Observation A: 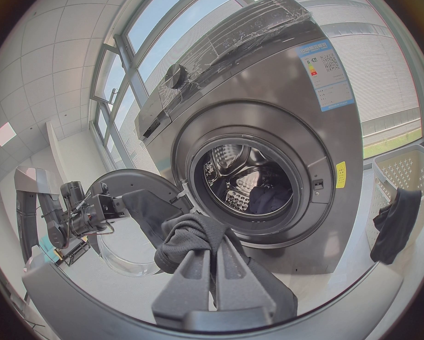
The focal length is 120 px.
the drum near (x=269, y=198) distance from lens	41 centimetres
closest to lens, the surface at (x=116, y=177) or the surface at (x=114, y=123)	the surface at (x=116, y=177)
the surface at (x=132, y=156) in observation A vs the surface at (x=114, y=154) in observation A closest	the surface at (x=132, y=156) in observation A
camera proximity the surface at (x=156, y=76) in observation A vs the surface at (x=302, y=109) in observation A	the surface at (x=302, y=109) in observation A
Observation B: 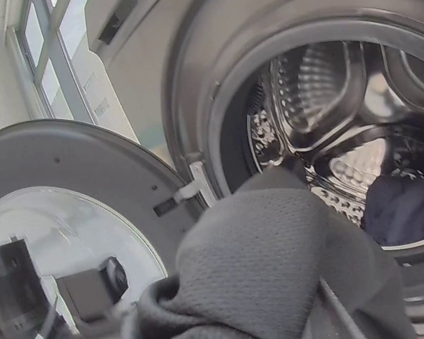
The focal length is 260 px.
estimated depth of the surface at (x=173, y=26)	25 centimetres
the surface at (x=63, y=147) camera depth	31 centimetres
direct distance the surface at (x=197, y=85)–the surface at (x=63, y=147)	18 centimetres
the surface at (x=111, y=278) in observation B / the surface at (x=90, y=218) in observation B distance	20 centimetres
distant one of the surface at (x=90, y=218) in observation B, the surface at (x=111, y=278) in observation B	the surface at (x=90, y=218) in observation B
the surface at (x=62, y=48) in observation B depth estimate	235 centimetres
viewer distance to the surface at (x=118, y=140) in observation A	212 centimetres
